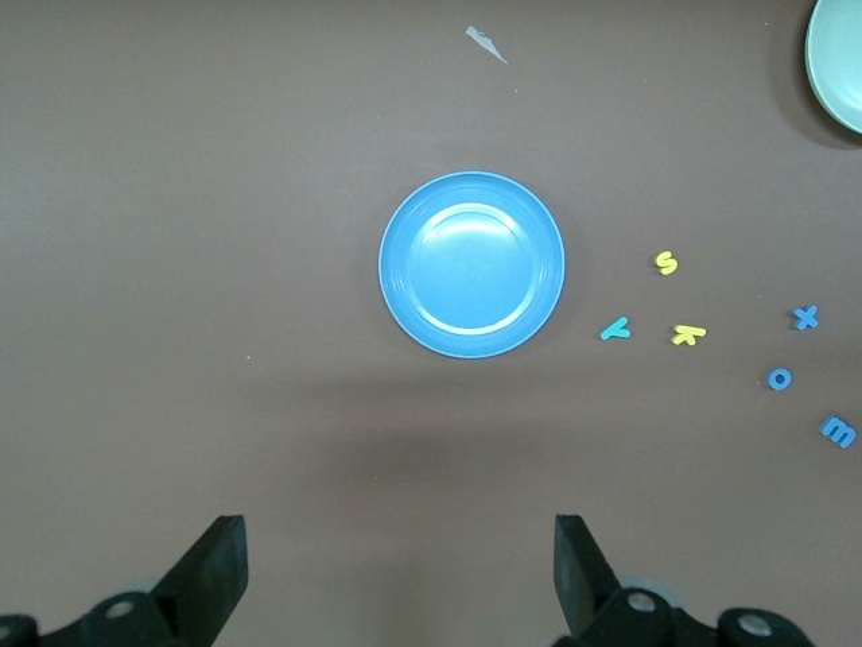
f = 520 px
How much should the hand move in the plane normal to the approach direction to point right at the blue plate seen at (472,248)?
Right: 0.050 metres, then up: 0.114 metres.

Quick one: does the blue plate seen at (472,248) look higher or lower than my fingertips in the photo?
Higher.

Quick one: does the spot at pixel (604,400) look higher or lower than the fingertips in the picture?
Higher.

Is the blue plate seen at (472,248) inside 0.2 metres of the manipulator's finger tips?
No.

